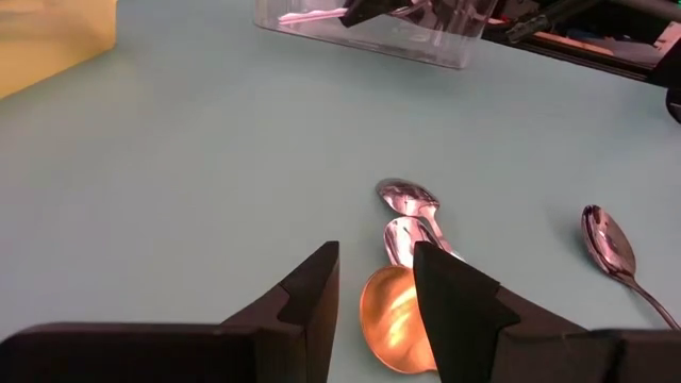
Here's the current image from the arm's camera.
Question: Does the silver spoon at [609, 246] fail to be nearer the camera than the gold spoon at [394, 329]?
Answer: yes

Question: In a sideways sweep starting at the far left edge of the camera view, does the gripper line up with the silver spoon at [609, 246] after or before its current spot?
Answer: after

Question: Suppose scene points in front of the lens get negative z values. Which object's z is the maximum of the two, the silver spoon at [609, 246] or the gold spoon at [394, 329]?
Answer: the gold spoon

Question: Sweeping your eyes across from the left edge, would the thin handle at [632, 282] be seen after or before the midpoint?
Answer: after

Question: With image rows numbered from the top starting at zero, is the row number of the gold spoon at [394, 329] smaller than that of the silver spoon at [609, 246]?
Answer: no

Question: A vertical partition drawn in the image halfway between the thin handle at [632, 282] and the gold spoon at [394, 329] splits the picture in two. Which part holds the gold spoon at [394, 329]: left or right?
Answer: left

